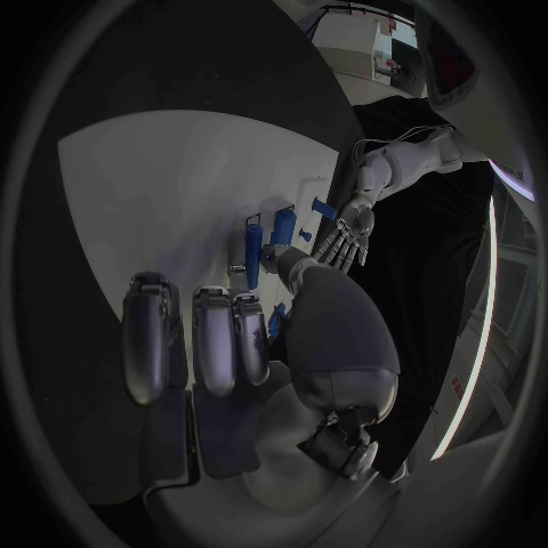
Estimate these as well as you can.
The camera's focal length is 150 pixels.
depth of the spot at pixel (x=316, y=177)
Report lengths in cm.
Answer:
23.9 cm.
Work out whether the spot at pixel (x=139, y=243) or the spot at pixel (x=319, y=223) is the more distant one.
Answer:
The spot at pixel (x=319, y=223).
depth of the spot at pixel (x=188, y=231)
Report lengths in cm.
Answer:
10.2 cm.
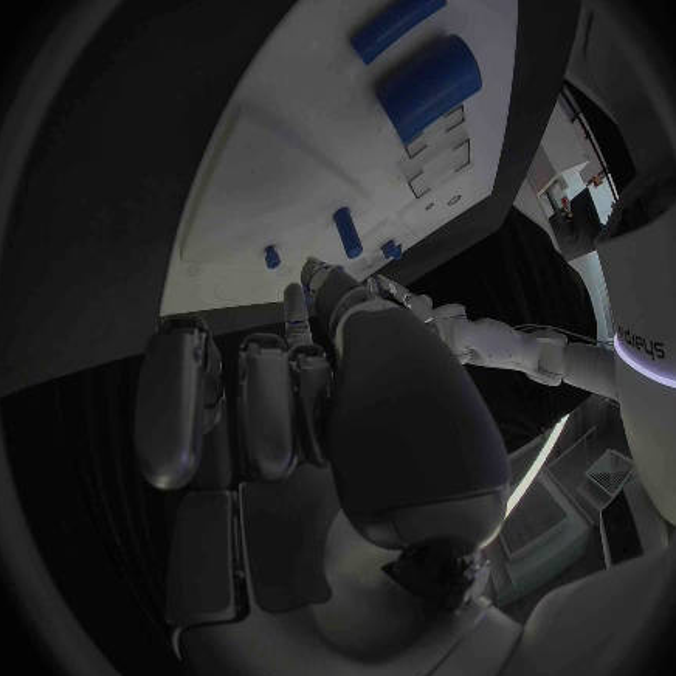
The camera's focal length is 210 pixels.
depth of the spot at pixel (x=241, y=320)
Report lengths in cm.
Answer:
34.2 cm.
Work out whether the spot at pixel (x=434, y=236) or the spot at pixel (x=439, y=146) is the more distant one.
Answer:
The spot at pixel (x=434, y=236).
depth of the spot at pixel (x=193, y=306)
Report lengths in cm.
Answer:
21.8 cm.
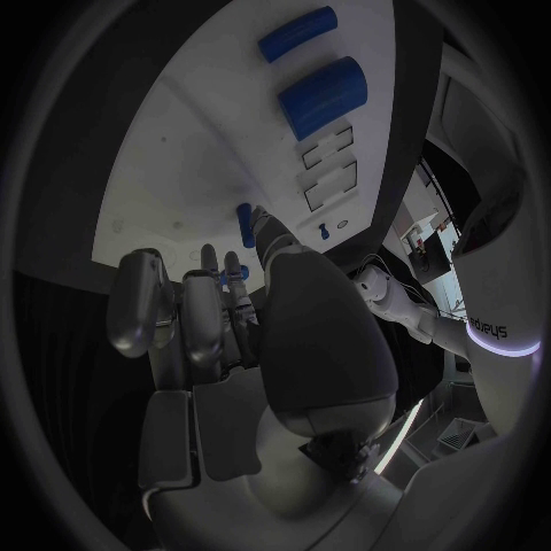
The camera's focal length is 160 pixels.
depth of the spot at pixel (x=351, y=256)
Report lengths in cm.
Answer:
49.0 cm.
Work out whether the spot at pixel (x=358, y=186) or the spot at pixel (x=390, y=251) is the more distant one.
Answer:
The spot at pixel (x=390, y=251).
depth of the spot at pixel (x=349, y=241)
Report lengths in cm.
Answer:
37.2 cm.
